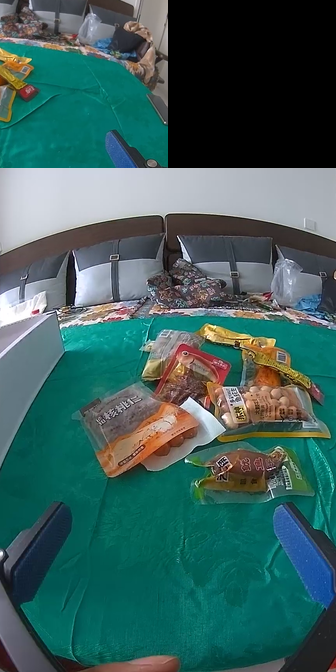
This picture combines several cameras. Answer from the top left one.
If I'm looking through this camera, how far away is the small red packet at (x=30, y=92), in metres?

~0.327 m

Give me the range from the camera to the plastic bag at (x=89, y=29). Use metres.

~1.405 m

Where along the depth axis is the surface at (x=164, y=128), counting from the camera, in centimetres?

~37.9 cm

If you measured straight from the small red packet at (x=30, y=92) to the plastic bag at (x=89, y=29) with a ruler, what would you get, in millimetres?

~1224 mm

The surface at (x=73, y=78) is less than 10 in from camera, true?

no

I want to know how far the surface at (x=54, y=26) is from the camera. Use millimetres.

~1348 mm

